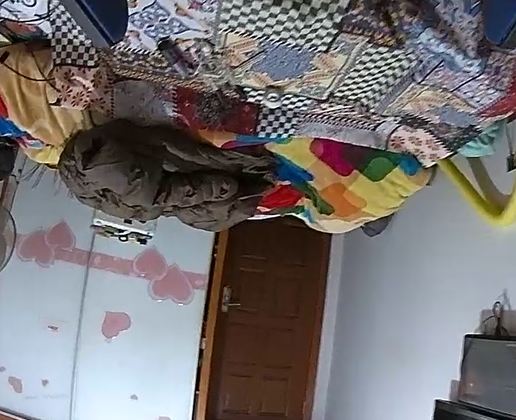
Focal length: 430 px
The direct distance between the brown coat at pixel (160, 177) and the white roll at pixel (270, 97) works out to 0.33 metres.
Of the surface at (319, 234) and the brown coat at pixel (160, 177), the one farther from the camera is the surface at (319, 234).
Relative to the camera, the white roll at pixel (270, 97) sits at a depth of 0.85 metres.
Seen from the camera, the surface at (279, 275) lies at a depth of 3.33 metres.
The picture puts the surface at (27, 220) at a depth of 2.51 metres.
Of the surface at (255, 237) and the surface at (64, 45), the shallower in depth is the surface at (64, 45).
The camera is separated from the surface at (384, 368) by 2.32 metres.
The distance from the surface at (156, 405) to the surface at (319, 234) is 1.85 metres.
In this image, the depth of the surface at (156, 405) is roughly 2.43 metres.
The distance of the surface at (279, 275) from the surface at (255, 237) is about 0.35 metres.
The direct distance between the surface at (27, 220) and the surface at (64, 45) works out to 2.07 metres.
